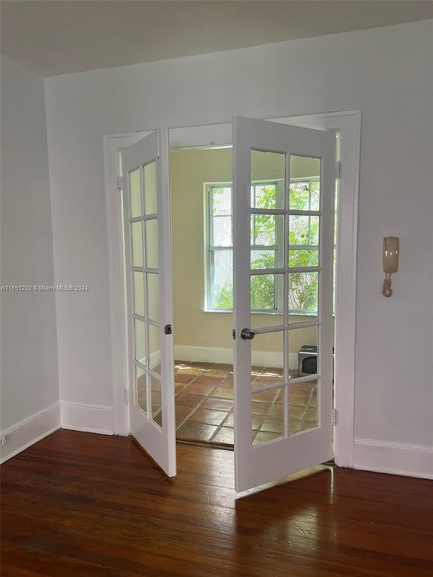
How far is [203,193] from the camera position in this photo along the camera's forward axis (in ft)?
16.4

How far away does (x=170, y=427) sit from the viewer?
8.13ft

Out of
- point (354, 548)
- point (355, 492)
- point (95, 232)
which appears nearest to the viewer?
point (354, 548)

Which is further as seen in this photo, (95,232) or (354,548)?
(95,232)

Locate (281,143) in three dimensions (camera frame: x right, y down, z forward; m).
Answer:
(0.35, -0.79, 2.30)

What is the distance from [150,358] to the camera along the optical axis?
108 inches

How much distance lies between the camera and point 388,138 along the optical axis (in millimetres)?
2414

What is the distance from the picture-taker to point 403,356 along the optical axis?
2.50 m

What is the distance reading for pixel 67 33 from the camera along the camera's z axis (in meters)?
2.36

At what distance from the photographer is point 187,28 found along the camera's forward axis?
2301 mm

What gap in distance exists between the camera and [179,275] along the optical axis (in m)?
5.22

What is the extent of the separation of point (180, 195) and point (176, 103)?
7.78 ft

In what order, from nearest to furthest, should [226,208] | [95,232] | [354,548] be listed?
[354,548]
[95,232]
[226,208]

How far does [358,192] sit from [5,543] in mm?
2587

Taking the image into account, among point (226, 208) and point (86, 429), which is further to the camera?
point (226, 208)

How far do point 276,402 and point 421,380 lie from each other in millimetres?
864

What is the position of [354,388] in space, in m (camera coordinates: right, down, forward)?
(0.84, 0.61, 2.59)

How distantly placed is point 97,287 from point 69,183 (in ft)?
2.56

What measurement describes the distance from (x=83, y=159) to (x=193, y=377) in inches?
97.1

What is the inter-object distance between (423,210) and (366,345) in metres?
0.84

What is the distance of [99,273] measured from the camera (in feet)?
10.0

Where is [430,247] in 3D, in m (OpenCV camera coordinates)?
(1.21, -0.23, 2.40)
